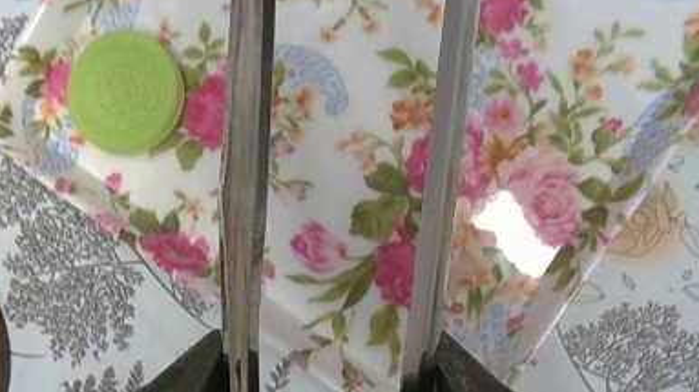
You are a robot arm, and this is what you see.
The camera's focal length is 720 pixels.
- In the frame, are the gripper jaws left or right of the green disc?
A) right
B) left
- A
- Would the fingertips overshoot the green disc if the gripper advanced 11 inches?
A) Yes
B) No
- A
